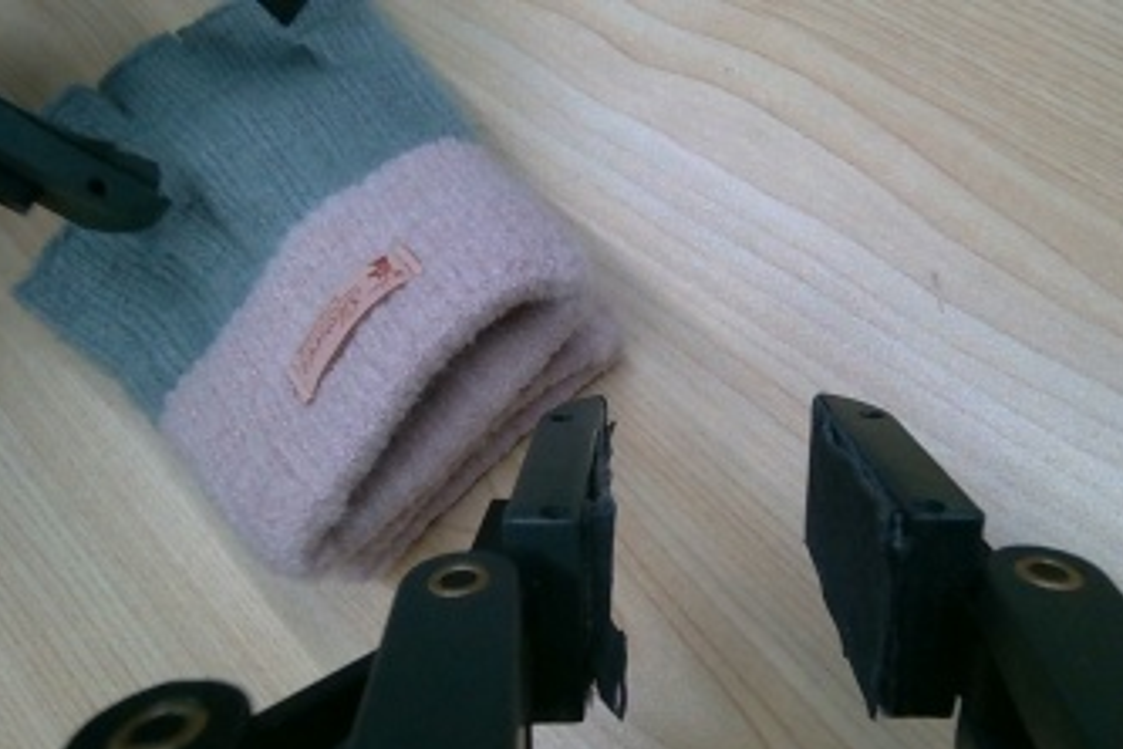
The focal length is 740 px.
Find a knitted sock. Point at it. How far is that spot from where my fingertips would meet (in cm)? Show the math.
Where the fingertips would meet: at (707, 447), depth ~ 11.2 cm
Knitted sock: at (345, 322), depth ~ 13.0 cm
Forward = object depth - fingertip depth = 13.0 - 11.2 = 1.8 cm
Right of the fingertips ~ -6.3 cm
Down from the fingertips ~ -2.1 cm
Distance = sqrt(forward**2 + right**2 + down**2) = sqrt(1.8**2 + (-6.3)**2 + (-2.1)**2) = 6.9 cm
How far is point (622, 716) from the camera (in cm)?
14.0
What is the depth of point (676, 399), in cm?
15.9
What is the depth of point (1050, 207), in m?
0.163
